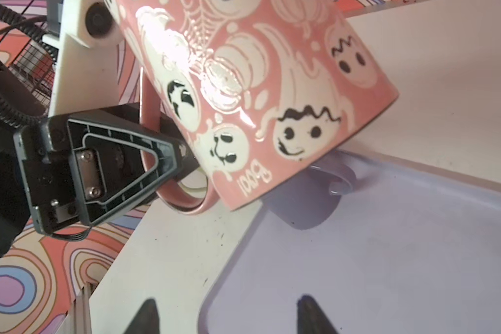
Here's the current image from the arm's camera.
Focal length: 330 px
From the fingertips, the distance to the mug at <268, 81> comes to 7.0cm.
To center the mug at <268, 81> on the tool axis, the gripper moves 1.8cm right and 4.9cm up.
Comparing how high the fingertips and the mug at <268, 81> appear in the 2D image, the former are lower.
